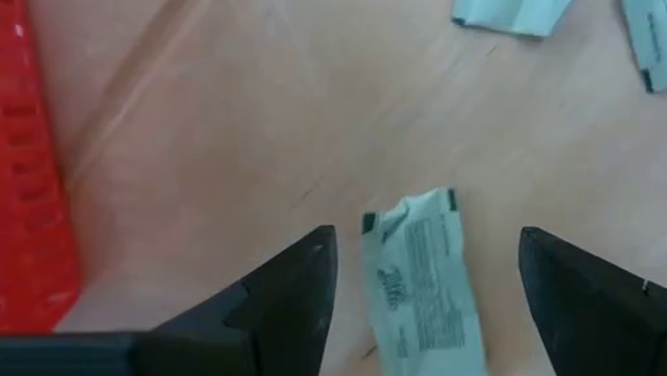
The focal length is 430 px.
Am I supposed to move up or down in my camera frame to point at the green-and-white packet at pixel [423, 312]?
Down

fingers to the red basket at pixel [24, 272] how far
In cm, please.
9.9 centimeters

how much further forward from fingertips to the green-and-white packet at pixel [423, 312]
In cm, please.
0.7 centimeters

